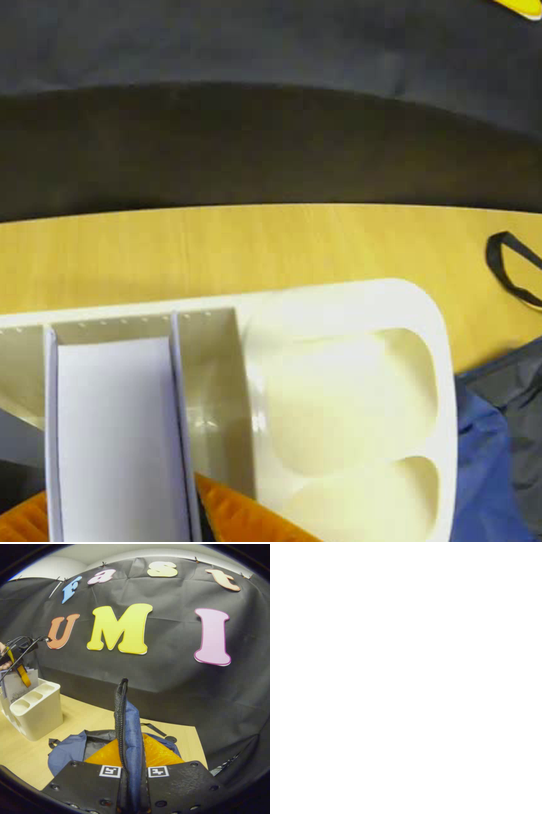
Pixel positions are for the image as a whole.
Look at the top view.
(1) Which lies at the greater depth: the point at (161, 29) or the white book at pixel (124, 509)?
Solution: the point at (161, 29)
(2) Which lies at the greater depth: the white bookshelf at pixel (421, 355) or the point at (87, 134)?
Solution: the point at (87, 134)
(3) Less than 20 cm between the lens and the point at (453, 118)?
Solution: no
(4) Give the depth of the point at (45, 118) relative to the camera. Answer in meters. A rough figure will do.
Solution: 0.29 m
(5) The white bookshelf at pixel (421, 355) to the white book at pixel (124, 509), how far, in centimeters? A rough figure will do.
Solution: 15 cm
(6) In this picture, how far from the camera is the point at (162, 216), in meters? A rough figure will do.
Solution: 0.43 m
